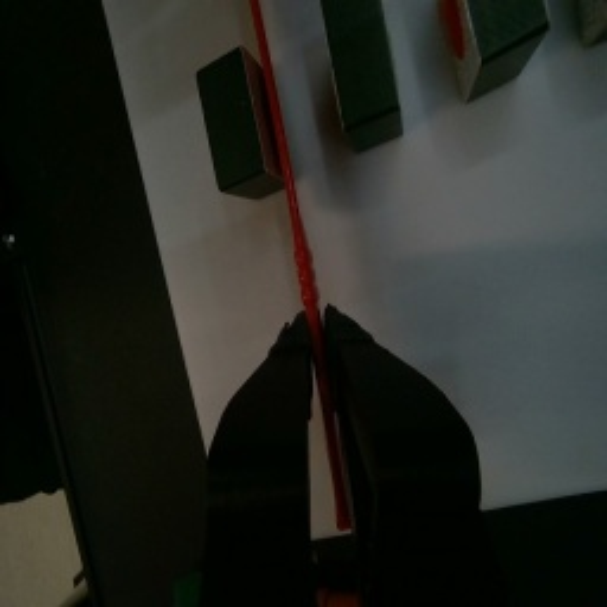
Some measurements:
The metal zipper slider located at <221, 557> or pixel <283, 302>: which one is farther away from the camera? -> can't see any metal zipper slider
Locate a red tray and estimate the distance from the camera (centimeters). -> not found
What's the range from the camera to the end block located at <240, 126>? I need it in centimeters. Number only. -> 13.6
